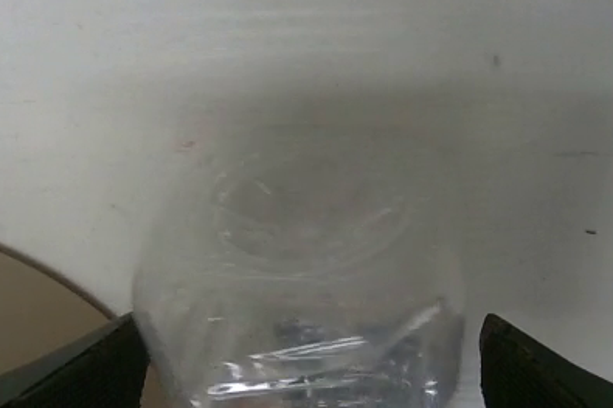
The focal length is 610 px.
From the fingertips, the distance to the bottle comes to 2.9 centimeters.
